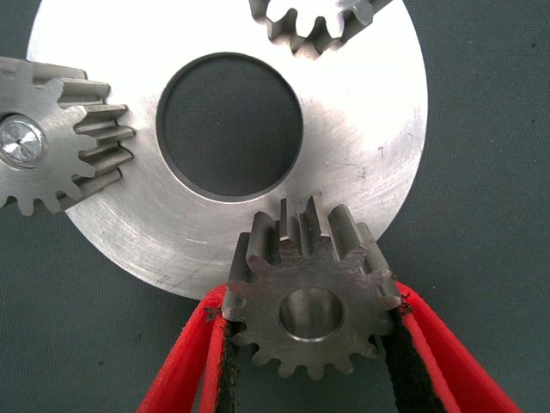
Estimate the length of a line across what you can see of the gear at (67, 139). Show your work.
Real span ≈ 4.3 cm
Opposite edges: (67, 68), (67, 207)
Apparent span = 207 - 68 = 139 px
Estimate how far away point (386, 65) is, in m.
0.112
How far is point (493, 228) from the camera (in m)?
0.140
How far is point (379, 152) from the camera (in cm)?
12.1
